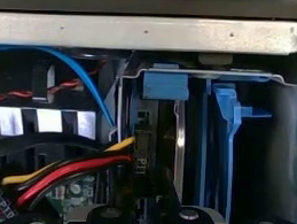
Operator: What's the camera depth reading for the blue carrier seen at (226, 133)? Round it. Tell me briefly.
Robot: Looks like 8 in.
Operator: how far away is the disk seen at (160, 144) from the camera in this shot
Round it. Tell me briefly.
Robot: 7 in or so.
Operator: Do you think the spot at pixel (67, 89) or the spot at pixel (140, 98) is closer to the camera? Answer in a sentence.
Robot: I'd say the spot at pixel (140, 98).
Operator: Estimate the distance from the camera to the spot at pixel (131, 94). Round it. Tell me briefly.
Robot: About 7 in from the camera.
